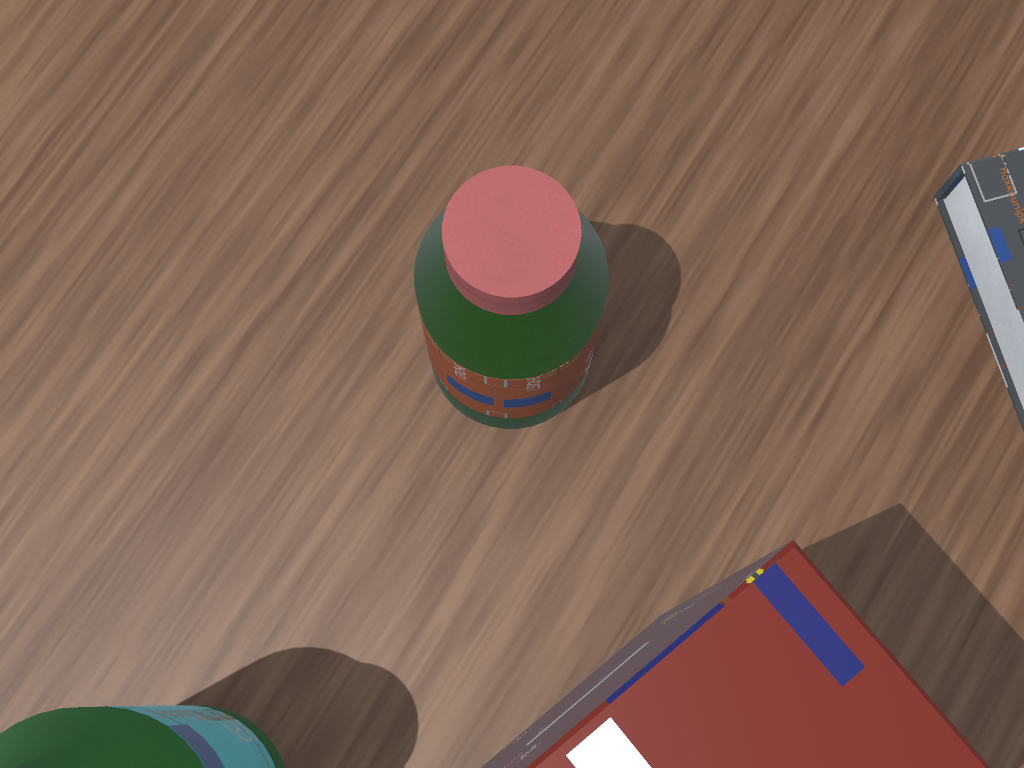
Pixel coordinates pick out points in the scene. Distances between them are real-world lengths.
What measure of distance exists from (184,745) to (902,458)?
8.35 inches

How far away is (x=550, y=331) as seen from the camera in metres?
0.30

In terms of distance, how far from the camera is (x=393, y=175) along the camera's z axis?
390 mm

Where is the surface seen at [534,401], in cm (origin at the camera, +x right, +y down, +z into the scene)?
(0.6, 0.5, 34.1)

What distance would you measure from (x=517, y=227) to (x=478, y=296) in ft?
0.06

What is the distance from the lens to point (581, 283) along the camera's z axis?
298 millimetres

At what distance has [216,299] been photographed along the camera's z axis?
14.99 inches

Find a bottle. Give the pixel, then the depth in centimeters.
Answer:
(511, 297), 27.8 centimeters

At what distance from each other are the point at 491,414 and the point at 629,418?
0.04 metres

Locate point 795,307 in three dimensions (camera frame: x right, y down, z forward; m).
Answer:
(0.082, -0.022, 0.381)

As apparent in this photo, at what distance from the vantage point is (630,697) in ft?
0.61

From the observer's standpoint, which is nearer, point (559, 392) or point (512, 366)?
point (512, 366)

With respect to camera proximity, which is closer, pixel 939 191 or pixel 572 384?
pixel 572 384

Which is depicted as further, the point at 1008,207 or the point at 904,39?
the point at 904,39

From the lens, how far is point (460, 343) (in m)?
0.30

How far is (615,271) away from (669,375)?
35 millimetres

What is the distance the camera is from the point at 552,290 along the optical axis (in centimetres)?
28.3

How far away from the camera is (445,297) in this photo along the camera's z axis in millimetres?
298
